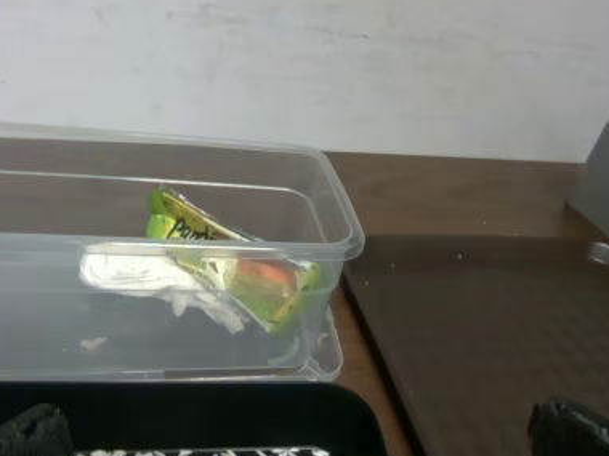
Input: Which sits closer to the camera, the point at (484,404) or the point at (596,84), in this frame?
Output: The point at (484,404).
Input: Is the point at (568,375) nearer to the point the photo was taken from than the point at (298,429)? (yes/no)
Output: No.
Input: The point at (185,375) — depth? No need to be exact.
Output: 297mm.
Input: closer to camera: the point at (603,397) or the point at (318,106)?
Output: The point at (603,397).
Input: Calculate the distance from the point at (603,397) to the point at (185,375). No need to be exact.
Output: 271mm.
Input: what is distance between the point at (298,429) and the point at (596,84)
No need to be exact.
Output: 636mm.
